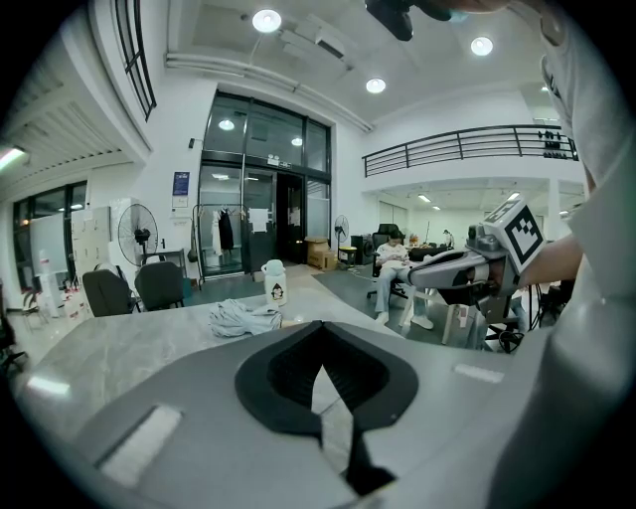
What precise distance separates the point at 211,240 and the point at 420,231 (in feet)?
26.692

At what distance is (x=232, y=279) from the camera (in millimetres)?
2842

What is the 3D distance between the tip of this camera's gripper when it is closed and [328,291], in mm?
2401

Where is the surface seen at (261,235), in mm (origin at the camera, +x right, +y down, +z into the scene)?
(-1396, -367, 3424)

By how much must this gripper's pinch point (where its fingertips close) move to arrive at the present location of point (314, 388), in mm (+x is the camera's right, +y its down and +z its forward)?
(-20, 228, 131)

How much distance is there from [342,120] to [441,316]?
19.033ft

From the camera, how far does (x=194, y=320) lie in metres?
0.415

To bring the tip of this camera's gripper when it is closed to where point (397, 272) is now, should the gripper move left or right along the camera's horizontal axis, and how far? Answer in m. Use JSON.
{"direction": "right", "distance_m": 0.981}

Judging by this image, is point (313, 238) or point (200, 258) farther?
point (313, 238)

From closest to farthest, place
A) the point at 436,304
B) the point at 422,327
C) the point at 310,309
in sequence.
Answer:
the point at 310,309 < the point at 422,327 < the point at 436,304

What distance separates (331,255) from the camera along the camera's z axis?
3.628m

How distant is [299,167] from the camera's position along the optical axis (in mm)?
3696

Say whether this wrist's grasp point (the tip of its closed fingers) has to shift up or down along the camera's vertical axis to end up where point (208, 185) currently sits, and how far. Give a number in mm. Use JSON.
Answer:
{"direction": "up", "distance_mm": 1424}

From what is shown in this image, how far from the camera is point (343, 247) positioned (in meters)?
4.144

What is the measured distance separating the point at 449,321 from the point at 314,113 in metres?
5.438

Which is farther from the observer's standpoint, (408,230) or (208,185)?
(408,230)

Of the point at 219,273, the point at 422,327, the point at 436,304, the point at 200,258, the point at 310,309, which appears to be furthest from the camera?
the point at 219,273

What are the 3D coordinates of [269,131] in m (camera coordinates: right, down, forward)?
(-1.299, -3.060, 3.143)

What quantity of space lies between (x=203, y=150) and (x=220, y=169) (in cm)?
55.2

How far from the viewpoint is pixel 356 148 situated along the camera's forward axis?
4.535 metres

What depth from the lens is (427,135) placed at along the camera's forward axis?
9.686 ft

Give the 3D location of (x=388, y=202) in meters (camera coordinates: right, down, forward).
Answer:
(3.006, -2.141, 6.144)

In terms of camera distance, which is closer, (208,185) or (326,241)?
(208,185)

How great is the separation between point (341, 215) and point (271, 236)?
2.042 metres

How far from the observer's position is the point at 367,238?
4288 millimetres

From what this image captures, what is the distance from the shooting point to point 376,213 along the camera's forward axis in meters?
5.569

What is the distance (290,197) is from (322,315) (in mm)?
4216
